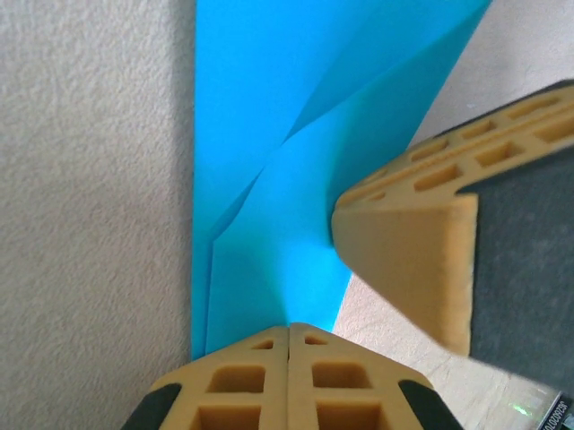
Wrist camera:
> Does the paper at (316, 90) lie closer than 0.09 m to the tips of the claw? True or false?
True.
